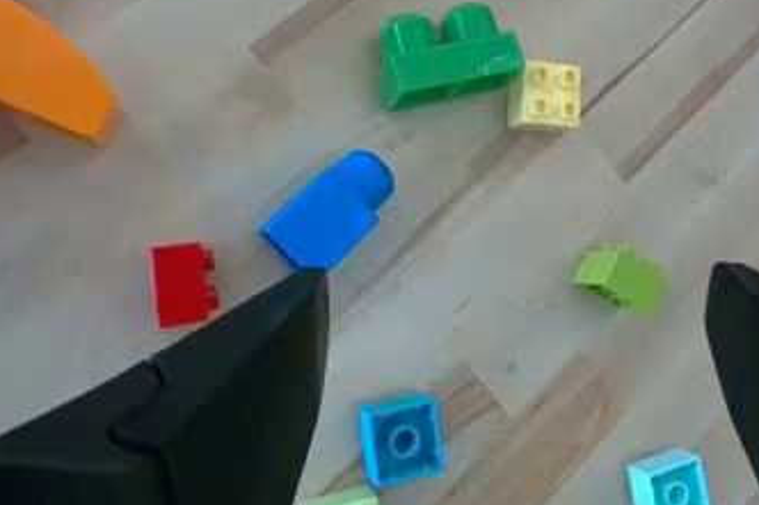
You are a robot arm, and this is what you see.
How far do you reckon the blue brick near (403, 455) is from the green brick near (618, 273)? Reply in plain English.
roughly 13.1 centimetres
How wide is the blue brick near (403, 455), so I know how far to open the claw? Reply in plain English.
3.5 centimetres or so.
